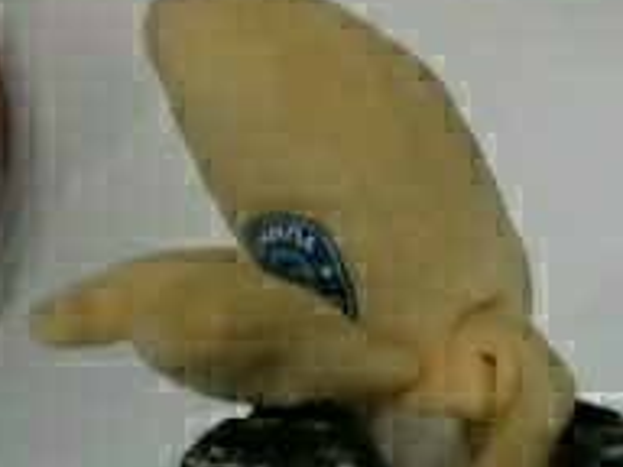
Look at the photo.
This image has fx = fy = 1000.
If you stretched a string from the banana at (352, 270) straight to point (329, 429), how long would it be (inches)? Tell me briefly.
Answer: Close to 1.2 inches.
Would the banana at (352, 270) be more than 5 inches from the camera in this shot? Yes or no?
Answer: yes
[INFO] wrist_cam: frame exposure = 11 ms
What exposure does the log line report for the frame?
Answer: 11 ms
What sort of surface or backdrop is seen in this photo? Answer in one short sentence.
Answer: It is a plain, pale grey surface.
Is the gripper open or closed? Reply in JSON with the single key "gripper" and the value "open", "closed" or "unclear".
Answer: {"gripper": "open"}
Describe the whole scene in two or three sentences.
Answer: A soft-looking, yellow plush-like banana with peeled-back flaps fills most of the view, with a blue and white label on it. Dark, textured shapes, probably the gripper's fingertips, show at the bottom edge. The background is plain and pale grey, and the image is blocky and low in detail.
